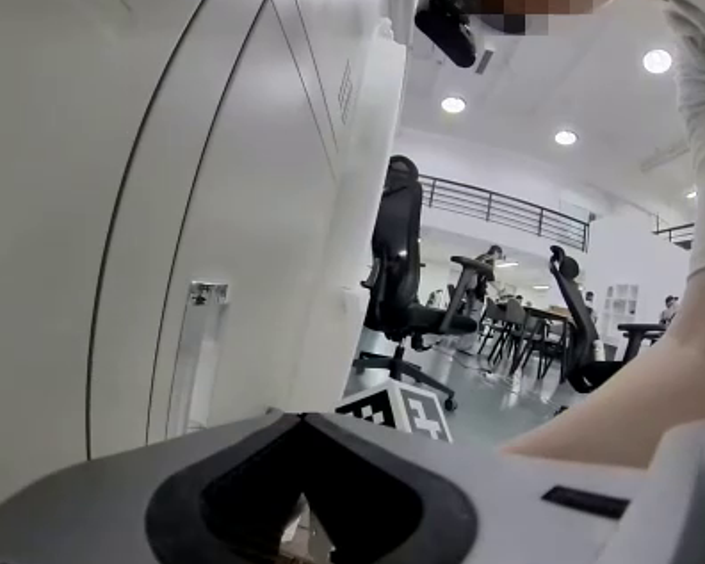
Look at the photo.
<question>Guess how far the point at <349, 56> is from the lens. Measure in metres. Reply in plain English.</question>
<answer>The distance between the lens and the point at <349, 56> is 0.276m.</answer>
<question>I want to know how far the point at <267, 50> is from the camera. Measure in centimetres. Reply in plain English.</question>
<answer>The point at <267, 50> is at a depth of 11.0cm.</answer>
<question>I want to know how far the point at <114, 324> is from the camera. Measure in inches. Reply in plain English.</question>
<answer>The point at <114, 324> sits 2.5in from the camera.</answer>
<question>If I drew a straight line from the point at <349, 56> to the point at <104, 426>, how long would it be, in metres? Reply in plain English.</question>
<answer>A straight line from the point at <349, 56> to the point at <104, 426> would be 0.407m long.</answer>
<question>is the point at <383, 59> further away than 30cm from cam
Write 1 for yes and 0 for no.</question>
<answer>1</answer>
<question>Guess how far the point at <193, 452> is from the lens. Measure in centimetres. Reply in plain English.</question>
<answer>The distance from the camera to the point at <193, 452> is 6.4cm.</answer>
